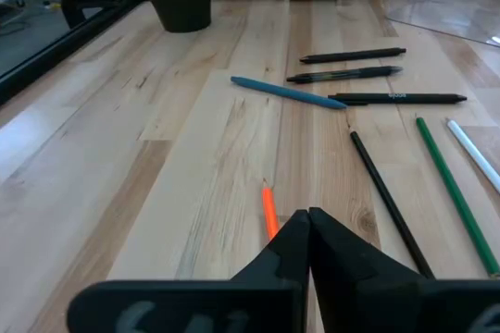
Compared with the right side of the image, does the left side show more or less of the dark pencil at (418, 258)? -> less
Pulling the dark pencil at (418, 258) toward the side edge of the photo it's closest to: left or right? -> right
